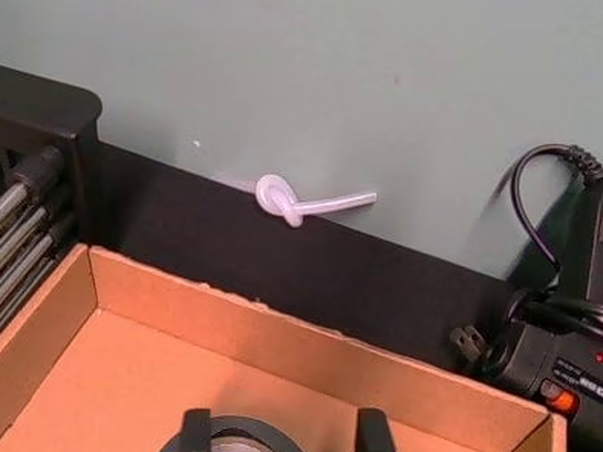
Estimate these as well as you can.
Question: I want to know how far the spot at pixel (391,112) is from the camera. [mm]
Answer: ~291mm

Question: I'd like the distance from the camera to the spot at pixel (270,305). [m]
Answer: ~0.287m

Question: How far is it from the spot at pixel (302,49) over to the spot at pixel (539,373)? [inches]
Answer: ~6.8in

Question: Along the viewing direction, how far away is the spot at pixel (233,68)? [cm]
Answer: ~30.7cm

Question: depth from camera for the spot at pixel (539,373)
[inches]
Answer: ~9.2in

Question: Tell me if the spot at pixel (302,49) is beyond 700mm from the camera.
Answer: No

